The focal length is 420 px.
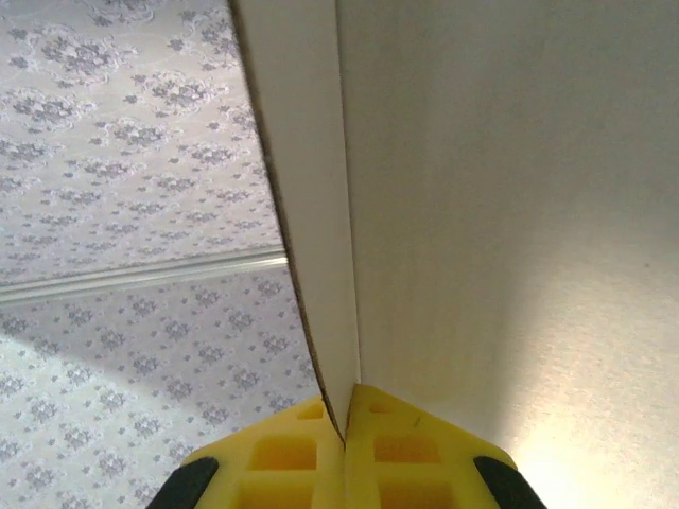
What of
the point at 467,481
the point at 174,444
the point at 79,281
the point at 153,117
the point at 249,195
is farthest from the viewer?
the point at 79,281

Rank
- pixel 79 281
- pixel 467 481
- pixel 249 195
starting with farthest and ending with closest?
1. pixel 79 281
2. pixel 249 195
3. pixel 467 481

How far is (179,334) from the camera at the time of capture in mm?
833

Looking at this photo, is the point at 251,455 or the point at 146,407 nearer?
the point at 251,455

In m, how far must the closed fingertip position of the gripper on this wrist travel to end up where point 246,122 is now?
0.428

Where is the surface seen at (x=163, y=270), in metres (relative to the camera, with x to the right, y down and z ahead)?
(-0.366, 0.033, 0.853)

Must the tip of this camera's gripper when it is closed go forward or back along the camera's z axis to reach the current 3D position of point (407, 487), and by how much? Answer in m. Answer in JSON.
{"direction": "back", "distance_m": 0.034}

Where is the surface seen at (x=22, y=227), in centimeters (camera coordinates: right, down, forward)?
(-47.5, -4.1, 61.3)

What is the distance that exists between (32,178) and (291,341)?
19.99 inches

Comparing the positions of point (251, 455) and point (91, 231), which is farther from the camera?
point (91, 231)

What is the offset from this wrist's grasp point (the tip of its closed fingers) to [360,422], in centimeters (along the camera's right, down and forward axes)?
(0.2, -0.5, -1.8)

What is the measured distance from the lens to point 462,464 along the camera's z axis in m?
0.061

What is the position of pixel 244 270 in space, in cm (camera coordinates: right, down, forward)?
(-20.3, 3.4, 87.1)

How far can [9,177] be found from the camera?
19.33 inches

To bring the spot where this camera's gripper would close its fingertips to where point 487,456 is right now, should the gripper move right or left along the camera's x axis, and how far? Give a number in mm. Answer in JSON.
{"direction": "right", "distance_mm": 21}

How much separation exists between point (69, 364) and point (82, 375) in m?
0.037

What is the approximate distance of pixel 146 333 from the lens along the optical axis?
0.833m

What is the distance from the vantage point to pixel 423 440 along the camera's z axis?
0.071 meters

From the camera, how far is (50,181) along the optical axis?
512 millimetres

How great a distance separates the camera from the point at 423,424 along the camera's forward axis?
0.074 m

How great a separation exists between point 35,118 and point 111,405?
1.943ft

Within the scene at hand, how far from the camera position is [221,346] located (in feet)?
2.715

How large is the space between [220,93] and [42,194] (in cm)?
30.6

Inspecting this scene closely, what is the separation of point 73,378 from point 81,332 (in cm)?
8.9

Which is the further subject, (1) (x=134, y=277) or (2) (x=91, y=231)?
(1) (x=134, y=277)

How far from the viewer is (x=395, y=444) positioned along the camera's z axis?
0.072m

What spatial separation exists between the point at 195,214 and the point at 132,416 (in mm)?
426
